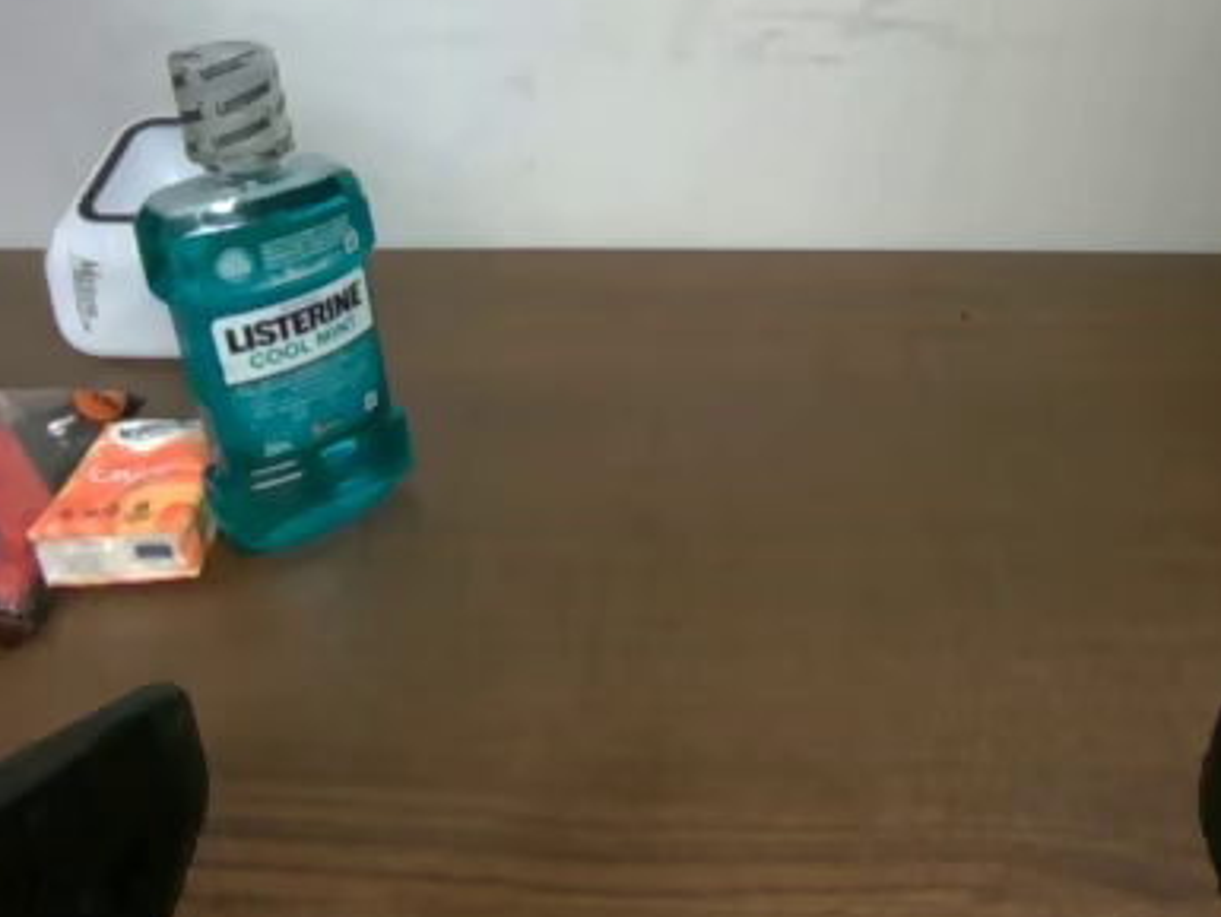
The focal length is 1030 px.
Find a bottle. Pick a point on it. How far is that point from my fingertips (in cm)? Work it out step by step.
Where the fingertips would meet: pixel (695, 742), depth ~ 9.5 cm
Bottle: pixel (252, 236), depth ~ 33.0 cm
Forward = object depth - fingertip depth = 33.0 - 9.5 = 23.5 cm
Right of the fingertips ~ -14.3 cm
Down from the fingertips ~ -7.6 cm
Total distance = sqrt(forward**2 + right**2 + down**2) = sqrt(23.5**2 + (-14.3)**2 + (-7.6)**2) = 28.5 cm
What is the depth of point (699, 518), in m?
0.407
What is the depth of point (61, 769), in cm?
7.5
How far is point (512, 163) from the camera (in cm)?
63.6
